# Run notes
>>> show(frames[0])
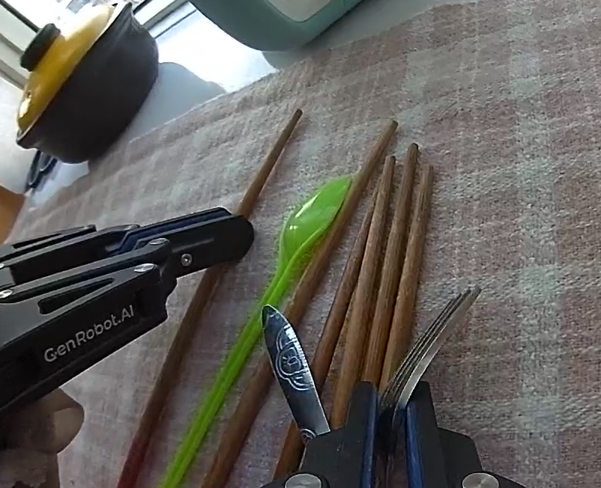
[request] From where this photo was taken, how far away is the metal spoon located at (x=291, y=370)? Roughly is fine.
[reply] 148 millimeters
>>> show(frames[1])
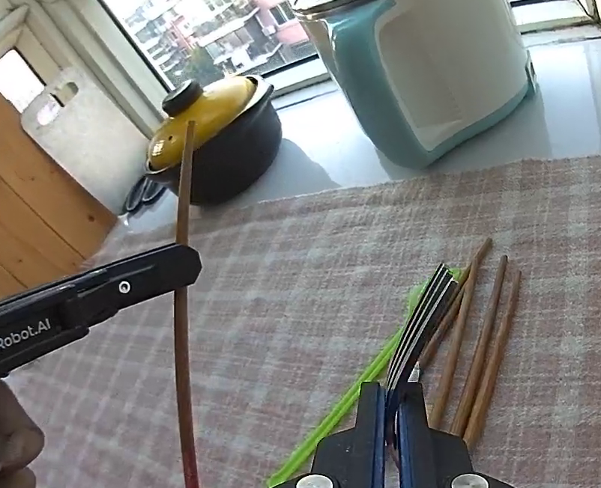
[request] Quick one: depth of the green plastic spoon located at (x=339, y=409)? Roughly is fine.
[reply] 252 millimeters
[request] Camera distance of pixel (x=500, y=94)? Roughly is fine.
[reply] 324 millimeters
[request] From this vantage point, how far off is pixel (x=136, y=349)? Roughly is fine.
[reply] 417 millimeters
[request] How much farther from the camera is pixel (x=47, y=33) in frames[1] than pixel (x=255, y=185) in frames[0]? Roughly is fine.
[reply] 390 millimeters
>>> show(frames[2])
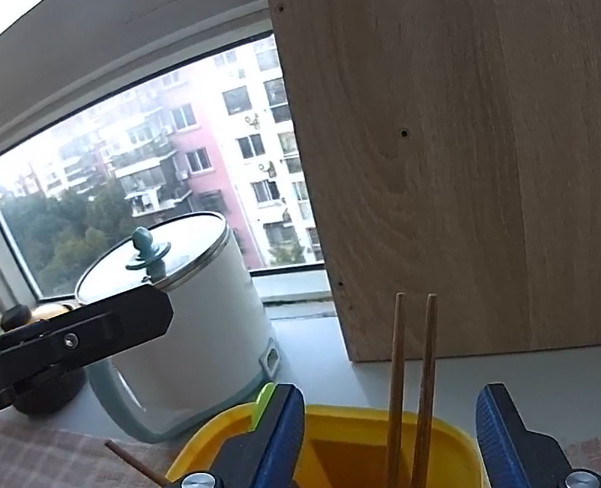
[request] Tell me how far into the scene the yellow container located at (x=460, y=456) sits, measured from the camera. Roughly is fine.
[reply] 164 millimeters
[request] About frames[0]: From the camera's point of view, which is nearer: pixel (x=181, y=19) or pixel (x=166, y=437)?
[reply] Pixel (x=166, y=437)
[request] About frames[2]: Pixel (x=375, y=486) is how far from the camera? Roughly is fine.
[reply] 214 millimeters
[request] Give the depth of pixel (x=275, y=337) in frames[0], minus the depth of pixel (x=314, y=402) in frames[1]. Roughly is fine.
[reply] -109 millimeters
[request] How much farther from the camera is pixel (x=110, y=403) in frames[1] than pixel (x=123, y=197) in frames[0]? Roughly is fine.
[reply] 77 millimeters
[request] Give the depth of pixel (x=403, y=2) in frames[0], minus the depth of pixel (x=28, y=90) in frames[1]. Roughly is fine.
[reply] -407 millimeters
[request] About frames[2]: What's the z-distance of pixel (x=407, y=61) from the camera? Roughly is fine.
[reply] 321 millimeters
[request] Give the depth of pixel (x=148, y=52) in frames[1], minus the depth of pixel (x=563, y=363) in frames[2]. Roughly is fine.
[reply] 364 millimeters
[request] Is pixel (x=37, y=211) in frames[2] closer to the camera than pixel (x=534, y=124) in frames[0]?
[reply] No
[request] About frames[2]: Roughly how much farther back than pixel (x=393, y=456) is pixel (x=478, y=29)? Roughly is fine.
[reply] 108 millimeters
